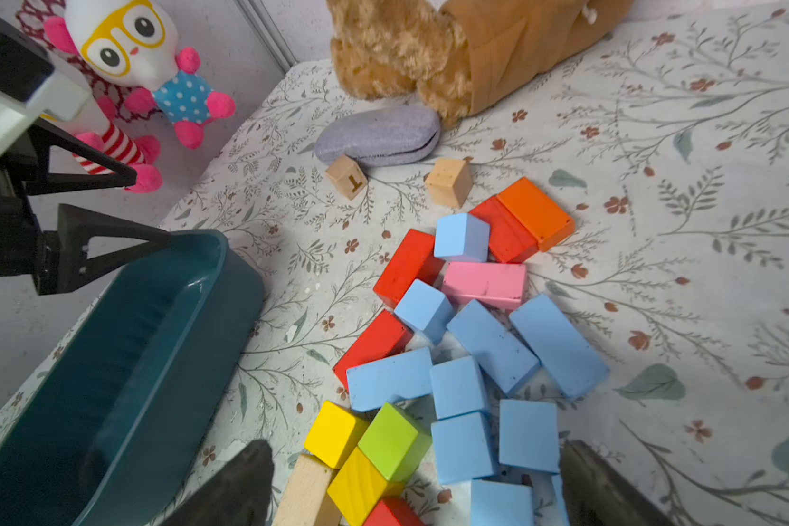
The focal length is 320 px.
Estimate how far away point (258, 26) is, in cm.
61.3
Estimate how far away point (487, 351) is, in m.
0.21
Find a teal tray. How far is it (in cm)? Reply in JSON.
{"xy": [90, 466], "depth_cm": 31.2}
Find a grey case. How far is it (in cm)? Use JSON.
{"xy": [384, 137], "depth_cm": 33.3}
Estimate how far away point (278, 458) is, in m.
0.25
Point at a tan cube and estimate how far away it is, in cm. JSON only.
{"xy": [448, 183], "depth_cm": 27.9}
